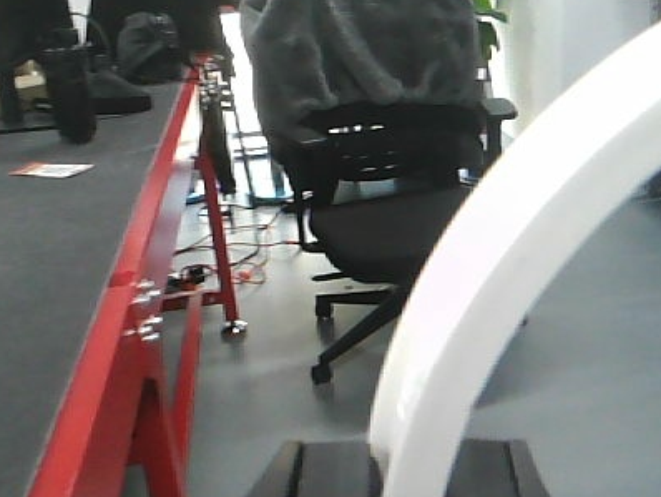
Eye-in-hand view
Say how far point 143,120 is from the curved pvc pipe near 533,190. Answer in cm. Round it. 180 centimetres
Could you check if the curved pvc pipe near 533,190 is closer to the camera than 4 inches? Yes
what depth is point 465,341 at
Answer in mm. 87 millimetres
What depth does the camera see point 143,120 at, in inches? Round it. 72 inches
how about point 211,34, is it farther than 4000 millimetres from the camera No
